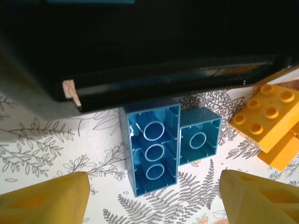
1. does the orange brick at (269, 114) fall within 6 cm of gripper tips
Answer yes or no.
no
